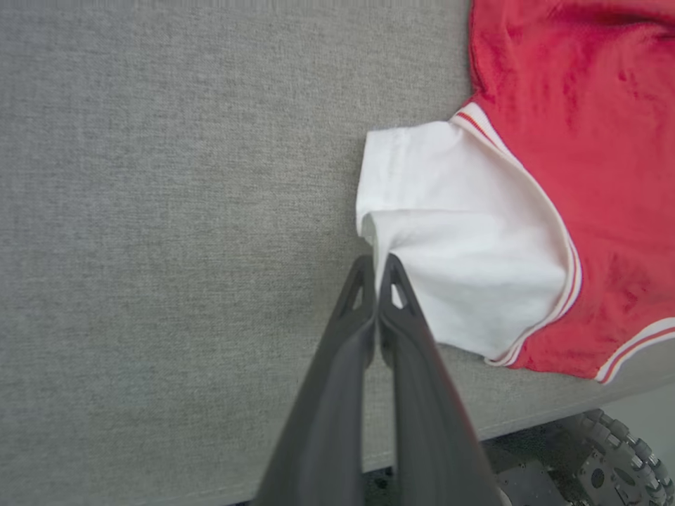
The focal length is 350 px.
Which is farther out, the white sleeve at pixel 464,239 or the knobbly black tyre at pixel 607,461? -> The knobbly black tyre.
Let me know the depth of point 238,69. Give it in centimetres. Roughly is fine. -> 15 centimetres.
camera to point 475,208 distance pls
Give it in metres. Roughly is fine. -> 0.16 metres.
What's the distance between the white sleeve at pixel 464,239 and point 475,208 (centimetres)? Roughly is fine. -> 2 centimetres.
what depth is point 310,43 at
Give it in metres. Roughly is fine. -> 0.16 metres.
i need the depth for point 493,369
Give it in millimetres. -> 188 millimetres.
